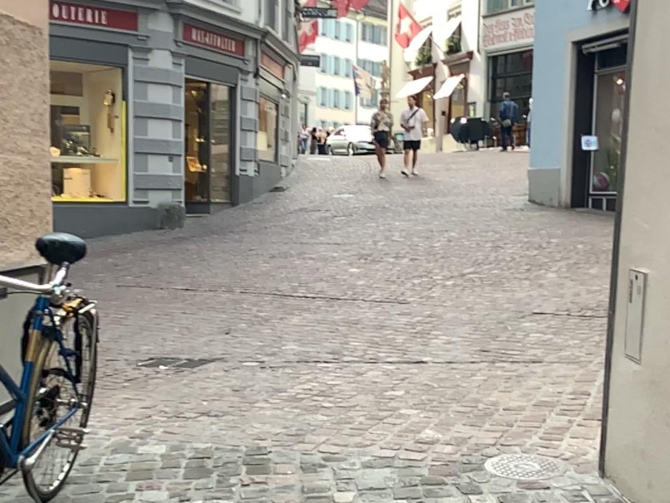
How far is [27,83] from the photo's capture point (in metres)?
4.25

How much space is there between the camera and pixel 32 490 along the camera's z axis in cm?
342

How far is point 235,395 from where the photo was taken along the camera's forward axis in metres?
4.79

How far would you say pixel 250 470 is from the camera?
12.6 ft

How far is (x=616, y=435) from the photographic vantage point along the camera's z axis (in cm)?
354

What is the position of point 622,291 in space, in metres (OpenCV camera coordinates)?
(0.97, 0.14, 3.55)

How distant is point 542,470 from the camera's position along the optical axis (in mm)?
3737

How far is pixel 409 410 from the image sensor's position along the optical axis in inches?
178

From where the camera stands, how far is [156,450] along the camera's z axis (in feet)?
13.3

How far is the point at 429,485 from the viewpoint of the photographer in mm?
3646
